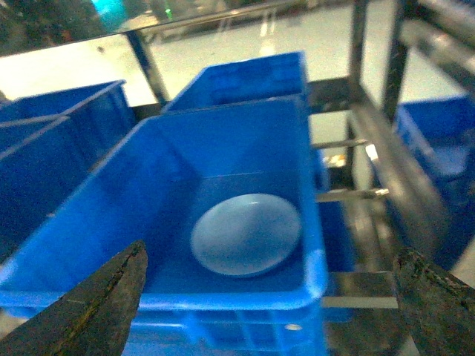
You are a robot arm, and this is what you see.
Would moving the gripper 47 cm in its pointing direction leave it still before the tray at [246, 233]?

no

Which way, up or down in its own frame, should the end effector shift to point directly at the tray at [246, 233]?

down

